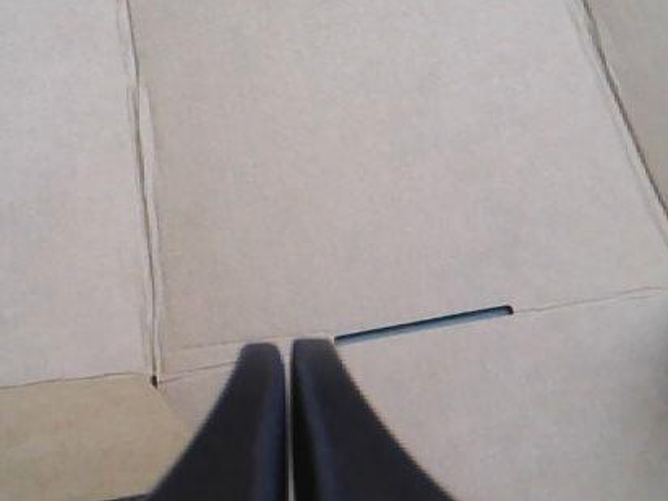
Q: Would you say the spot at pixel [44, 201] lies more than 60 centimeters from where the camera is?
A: Nope
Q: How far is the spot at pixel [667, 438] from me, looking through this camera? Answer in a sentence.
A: Along the camera's viewing axis, the spot at pixel [667, 438] is 24.9 centimeters out.
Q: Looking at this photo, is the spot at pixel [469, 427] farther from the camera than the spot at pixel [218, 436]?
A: Yep
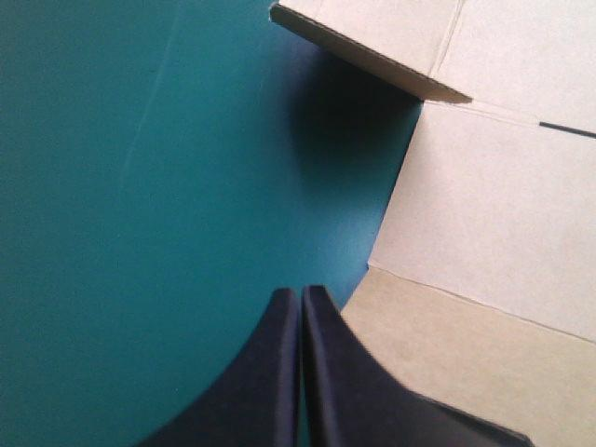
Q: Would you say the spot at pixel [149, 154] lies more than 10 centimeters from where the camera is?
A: Yep
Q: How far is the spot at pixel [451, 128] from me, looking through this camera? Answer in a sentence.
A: Along the camera's viewing axis, the spot at pixel [451, 128] is 23.9 centimeters out.
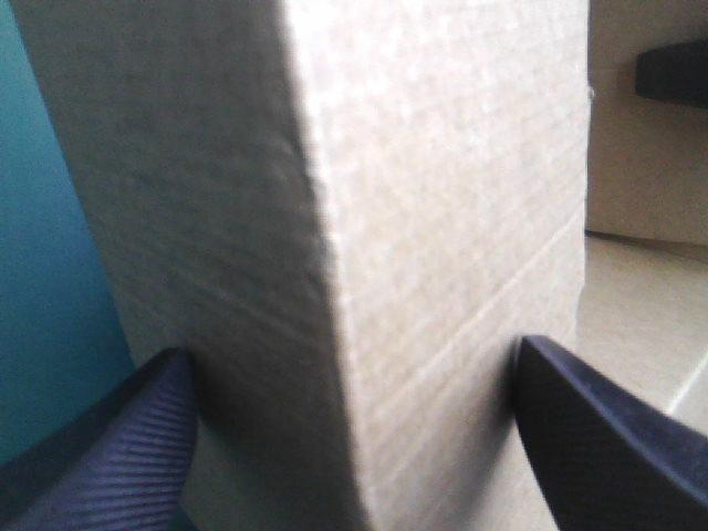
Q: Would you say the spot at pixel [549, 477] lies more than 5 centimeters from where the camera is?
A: Yep
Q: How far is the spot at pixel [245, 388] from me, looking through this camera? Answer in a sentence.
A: Along the camera's viewing axis, the spot at pixel [245, 388] is 10.2 centimeters out.
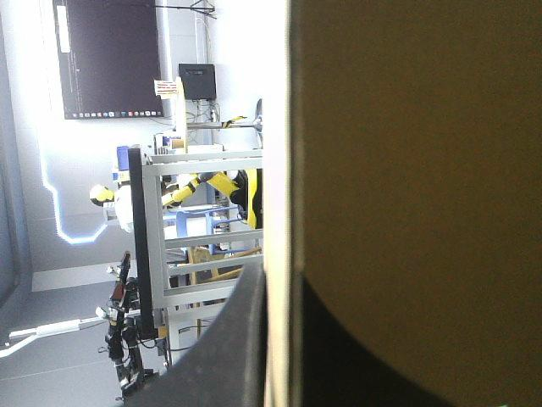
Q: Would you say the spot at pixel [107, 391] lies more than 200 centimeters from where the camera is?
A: Yep
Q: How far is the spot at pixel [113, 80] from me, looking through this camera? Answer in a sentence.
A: Along the camera's viewing axis, the spot at pixel [113, 80] is 600.7 centimeters out.
